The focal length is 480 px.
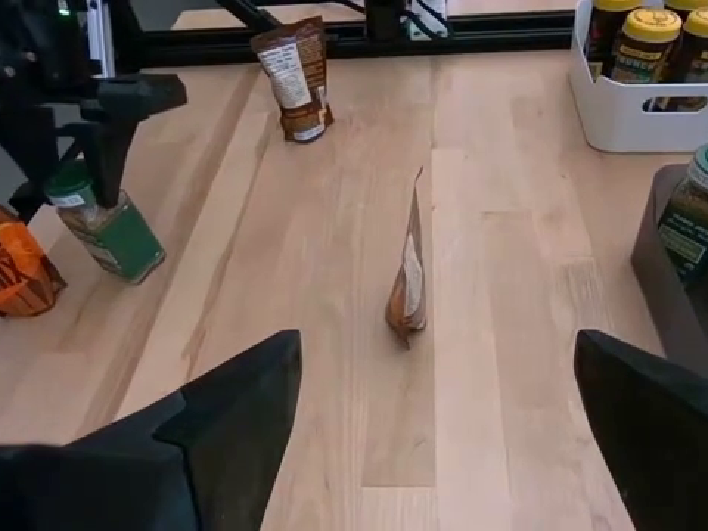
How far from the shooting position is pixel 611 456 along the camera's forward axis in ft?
0.290

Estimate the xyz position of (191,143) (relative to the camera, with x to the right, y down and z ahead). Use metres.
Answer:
(-0.191, -0.143, 0.578)

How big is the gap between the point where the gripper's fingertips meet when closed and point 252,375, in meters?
0.045

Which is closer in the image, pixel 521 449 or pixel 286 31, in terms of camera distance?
pixel 521 449

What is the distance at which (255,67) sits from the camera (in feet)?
2.229

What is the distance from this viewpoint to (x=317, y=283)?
418 mm

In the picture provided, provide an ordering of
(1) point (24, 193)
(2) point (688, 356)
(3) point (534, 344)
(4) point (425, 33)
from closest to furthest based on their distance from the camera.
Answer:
(2) point (688, 356) → (3) point (534, 344) → (1) point (24, 193) → (4) point (425, 33)

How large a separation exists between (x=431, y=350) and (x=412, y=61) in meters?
0.441

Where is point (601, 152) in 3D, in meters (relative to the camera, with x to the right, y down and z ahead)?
(0.259, -0.119, 0.479)

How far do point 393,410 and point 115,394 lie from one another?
21.2 cm

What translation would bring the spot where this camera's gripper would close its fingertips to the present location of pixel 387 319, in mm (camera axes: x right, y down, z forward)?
(8, 24, 275)

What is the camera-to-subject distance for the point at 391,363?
36.0 cm

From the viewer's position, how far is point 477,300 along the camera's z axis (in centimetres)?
38.5

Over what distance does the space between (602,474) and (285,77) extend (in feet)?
1.469

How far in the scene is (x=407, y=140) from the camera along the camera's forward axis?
0.531 m

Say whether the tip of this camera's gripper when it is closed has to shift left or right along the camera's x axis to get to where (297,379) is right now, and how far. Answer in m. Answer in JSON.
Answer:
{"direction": "left", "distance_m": 0.031}

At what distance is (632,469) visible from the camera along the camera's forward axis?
0.267ft

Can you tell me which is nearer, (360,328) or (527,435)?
(527,435)

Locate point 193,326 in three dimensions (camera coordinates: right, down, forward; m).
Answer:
(-0.132, 0.051, 0.406)

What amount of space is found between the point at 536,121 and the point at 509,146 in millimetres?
57

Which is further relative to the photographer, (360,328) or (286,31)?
(286,31)

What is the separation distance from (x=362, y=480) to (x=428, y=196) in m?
0.272

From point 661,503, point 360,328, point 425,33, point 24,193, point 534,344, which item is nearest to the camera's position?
point 661,503

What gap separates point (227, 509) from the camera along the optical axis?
0.071 meters

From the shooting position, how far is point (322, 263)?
1.419ft

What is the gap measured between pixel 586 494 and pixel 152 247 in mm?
397

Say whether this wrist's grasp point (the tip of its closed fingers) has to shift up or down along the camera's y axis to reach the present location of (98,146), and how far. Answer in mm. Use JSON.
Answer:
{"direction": "up", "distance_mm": 102}
